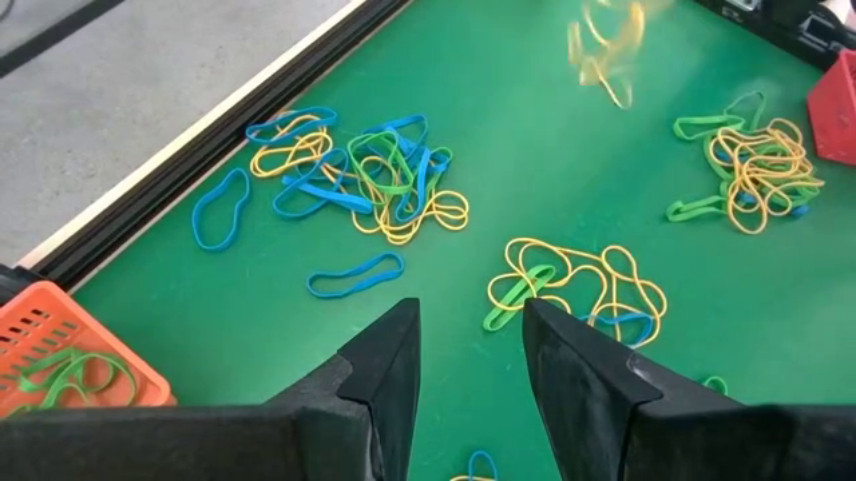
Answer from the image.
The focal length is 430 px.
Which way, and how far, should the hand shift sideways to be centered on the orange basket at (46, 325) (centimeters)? left 25.9
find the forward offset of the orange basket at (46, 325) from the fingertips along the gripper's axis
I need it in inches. 5.7
